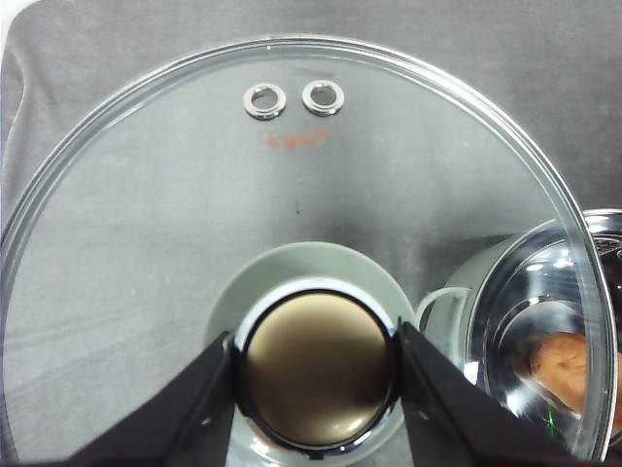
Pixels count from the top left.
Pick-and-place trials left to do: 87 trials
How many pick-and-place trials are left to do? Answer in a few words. 87 trials
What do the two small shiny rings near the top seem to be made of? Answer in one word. Metal
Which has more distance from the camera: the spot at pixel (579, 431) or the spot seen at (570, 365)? the spot seen at (570, 365)
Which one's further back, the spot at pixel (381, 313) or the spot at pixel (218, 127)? the spot at pixel (218, 127)
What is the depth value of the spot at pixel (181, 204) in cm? approx. 49.2cm
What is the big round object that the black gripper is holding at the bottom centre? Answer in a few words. A clear lid with a knob
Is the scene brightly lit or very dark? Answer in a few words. Brightly lit
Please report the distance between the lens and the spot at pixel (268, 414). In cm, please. approx. 10.8cm
